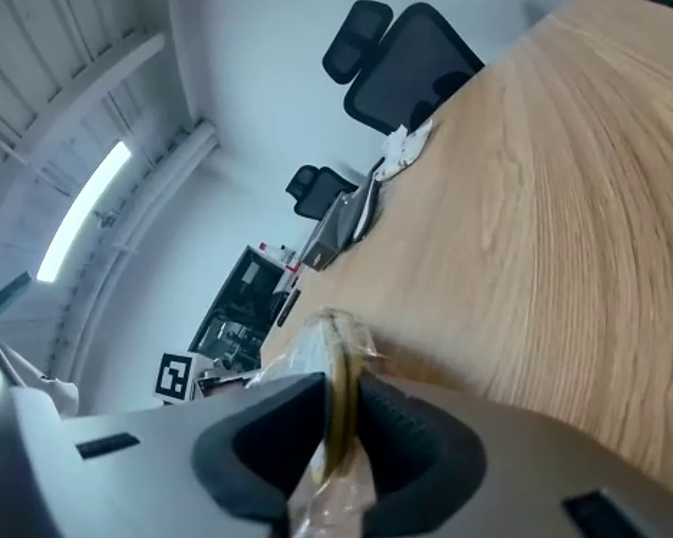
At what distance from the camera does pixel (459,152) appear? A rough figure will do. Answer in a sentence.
The distance between the lens and pixel (459,152) is 25 cm.

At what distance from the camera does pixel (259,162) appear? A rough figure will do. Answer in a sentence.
The distance between the lens and pixel (259,162) is 238 cm.

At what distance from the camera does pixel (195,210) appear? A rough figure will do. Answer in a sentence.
The distance between the lens and pixel (195,210) is 254 cm.

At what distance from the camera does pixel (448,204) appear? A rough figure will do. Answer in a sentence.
The distance between the lens and pixel (448,204) is 22 cm.

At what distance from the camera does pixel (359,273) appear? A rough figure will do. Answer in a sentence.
The distance between the lens and pixel (359,273) is 36 cm.

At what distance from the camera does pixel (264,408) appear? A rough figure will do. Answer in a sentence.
The distance between the lens and pixel (264,408) is 7 cm.

